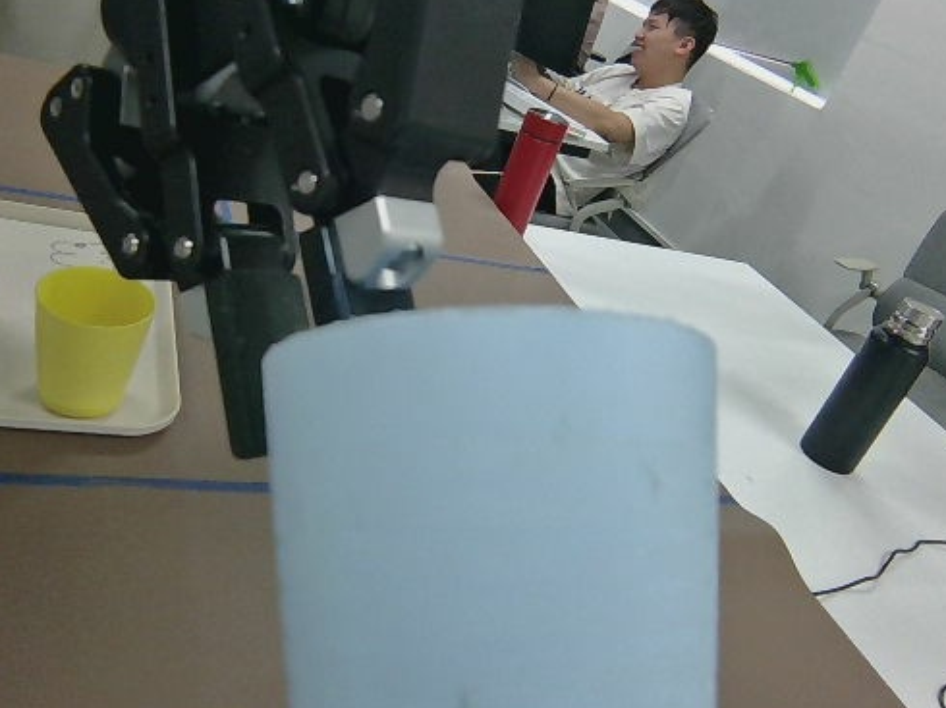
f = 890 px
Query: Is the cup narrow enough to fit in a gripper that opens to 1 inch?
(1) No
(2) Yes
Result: 1
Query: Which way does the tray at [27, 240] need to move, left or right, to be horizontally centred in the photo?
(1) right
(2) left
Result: 1
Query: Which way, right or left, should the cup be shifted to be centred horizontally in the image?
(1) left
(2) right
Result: 2
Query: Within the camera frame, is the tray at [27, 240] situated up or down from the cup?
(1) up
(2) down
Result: 1
